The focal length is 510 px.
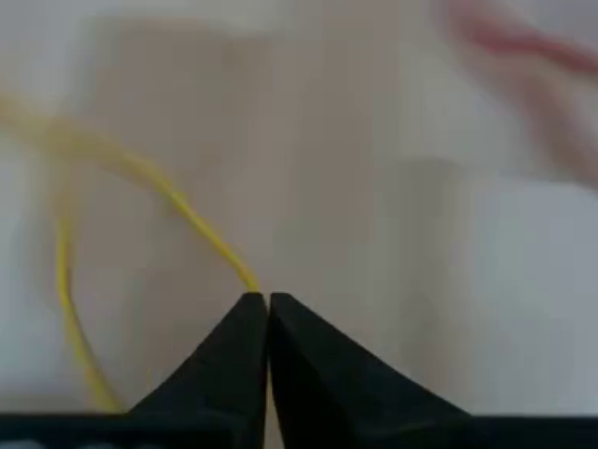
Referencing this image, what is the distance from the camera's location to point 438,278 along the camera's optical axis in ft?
0.426

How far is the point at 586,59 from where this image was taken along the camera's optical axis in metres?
0.158

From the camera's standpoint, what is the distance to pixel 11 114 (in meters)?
0.120

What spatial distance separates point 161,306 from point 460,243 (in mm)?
75

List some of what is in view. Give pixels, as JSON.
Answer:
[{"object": "yellow rubber band", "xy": [59, 145]}]

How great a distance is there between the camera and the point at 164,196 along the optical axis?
122 millimetres

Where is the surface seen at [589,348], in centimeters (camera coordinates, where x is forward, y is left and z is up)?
(13.2, -6.9, -3.0)

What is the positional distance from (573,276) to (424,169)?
1.77 inches

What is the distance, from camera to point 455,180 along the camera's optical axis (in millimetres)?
139

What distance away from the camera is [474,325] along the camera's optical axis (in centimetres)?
12.8

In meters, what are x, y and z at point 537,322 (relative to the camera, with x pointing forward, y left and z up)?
(0.132, -0.057, -0.024)

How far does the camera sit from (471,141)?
0.143 meters

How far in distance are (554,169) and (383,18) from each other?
0.203 feet

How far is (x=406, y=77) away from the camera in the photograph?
5.70 inches

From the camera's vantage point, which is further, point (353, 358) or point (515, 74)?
point (515, 74)

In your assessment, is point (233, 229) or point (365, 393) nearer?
point (365, 393)

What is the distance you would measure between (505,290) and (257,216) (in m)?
0.063

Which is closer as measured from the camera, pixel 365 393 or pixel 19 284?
pixel 365 393
